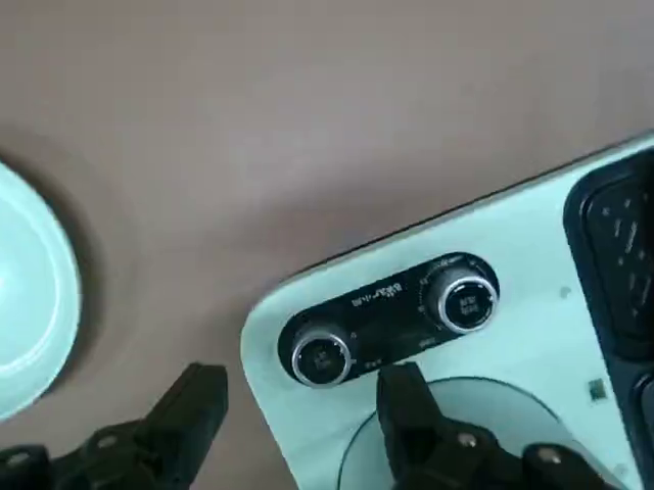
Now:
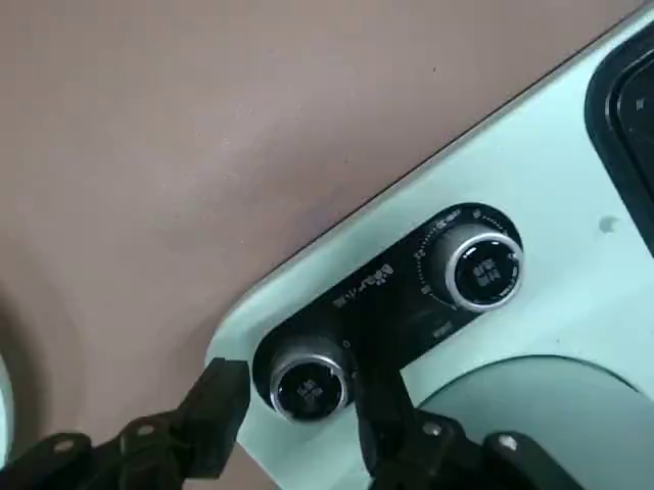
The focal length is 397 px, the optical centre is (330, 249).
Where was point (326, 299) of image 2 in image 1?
[347, 298]
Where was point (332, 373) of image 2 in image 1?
[341, 351]
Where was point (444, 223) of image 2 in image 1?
[446, 263]
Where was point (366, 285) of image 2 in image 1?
[379, 294]
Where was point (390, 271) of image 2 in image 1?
[399, 288]
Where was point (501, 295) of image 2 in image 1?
[475, 323]
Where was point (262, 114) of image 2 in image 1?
[327, 148]
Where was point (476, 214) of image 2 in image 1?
[471, 263]
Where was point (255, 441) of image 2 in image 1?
[266, 393]
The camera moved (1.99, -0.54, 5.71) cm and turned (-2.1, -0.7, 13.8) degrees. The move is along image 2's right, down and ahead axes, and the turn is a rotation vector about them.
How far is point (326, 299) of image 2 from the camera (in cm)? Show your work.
Match in image 1: (347, 298)
Lens distortion: small
Without the rotation = (347, 298) rotated by (2.1, 0.7, -13.8) degrees = (361, 277)
Shift in x = 361 - 326 = 35 px
Pixels from centre = 361 - 330 = 31 px
Depth = (focal length · move right - pixels from centre · move ahead) / shift = (397 · 1.99 - 31 · 5.71) / 35 = (790.03 - 177.01) / 35 = 613.02 / 35 = 17.5 cm
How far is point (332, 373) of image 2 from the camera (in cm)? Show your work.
Match in image 1: (341, 351)
Lens distortion: small
Without the rotation = (341, 351) rotated by (2.1, 0.7, -13.8) degrees = (368, 330)
Shift in y = 330 - 373 = -43 px
Pixels from centre = 330 - 249 = 81 px
Depth = (focal length · move down - pixels from centre · move ahead) / shift = (397 · (-0.54) - 81 · 5.71) / (-43) = (-214.38 - 462.51) / (-43) = -676.89 / (-43) = 15.7 cm
